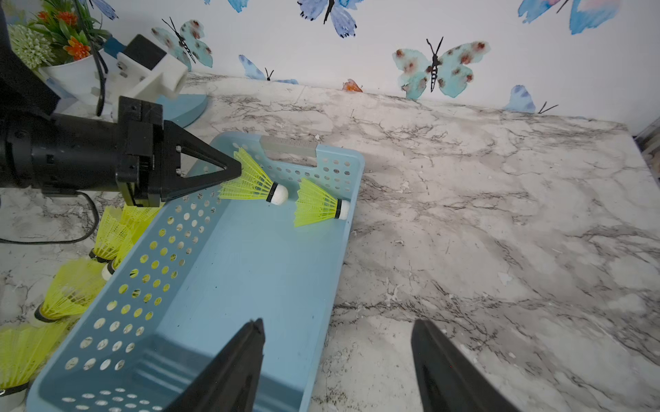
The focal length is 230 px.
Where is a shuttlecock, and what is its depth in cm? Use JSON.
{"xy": [317, 206], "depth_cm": 30.2}
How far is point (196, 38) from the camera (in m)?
0.512
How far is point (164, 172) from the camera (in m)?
0.202
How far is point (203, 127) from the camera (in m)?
0.458
